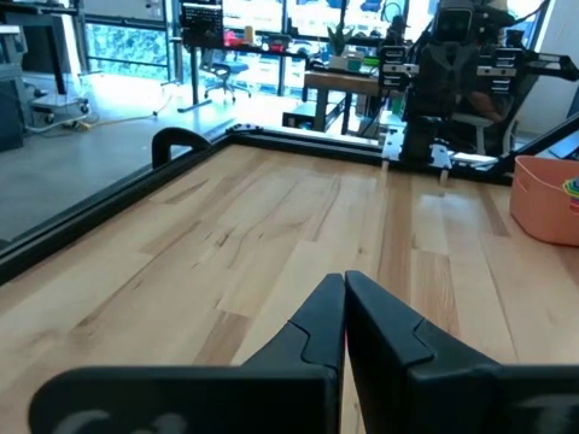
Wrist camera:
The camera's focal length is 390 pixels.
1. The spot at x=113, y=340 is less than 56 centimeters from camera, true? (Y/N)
Y
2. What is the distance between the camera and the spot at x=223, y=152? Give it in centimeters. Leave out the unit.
76.1
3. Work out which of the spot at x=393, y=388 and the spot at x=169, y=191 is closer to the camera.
spot at x=393, y=388
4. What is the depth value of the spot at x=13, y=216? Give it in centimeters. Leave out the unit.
210.1
